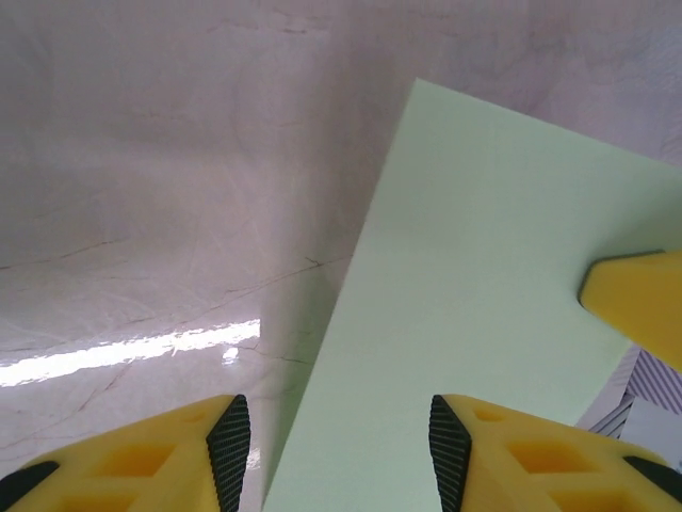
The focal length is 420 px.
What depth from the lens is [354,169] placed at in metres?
0.158

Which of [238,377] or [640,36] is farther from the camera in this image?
[640,36]

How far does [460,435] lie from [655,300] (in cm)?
8.0

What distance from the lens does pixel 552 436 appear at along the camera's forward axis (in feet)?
0.225

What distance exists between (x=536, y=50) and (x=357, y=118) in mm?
120

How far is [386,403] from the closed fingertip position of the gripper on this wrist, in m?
0.063

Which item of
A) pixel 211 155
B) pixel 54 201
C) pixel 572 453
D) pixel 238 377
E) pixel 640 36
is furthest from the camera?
pixel 640 36

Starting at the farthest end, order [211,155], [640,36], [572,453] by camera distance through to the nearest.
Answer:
[640,36] → [211,155] → [572,453]

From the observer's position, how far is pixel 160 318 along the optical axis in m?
0.129

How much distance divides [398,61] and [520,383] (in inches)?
4.88

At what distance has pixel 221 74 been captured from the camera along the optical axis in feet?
0.386

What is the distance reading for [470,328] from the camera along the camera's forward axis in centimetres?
13.8

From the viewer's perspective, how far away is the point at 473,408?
0.080 m

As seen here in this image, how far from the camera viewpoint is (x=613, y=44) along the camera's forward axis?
25.3cm

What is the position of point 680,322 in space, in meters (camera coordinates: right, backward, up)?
(0.091, -0.110, -0.017)

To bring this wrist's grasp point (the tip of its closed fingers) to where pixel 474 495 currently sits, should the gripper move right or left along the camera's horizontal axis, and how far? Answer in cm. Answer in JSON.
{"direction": "right", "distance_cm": 2.2}

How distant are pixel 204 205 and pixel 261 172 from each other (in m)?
0.022

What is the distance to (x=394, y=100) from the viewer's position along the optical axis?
0.160m

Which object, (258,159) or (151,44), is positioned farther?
(258,159)

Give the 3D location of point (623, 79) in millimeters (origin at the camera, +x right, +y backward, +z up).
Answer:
(194, -278, 120)

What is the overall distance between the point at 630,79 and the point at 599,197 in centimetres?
23.0

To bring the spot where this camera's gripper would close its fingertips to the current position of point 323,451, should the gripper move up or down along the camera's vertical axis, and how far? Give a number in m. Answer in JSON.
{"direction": "down", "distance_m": 0.042}

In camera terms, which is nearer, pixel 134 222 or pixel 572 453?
pixel 572 453

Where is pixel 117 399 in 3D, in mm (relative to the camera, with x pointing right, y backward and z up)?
(-67, -128, -44)

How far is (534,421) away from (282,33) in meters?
0.121

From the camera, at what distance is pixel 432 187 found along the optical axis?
12.4 cm

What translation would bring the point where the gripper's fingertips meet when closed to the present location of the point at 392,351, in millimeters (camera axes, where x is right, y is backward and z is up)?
(19, -51, 3)
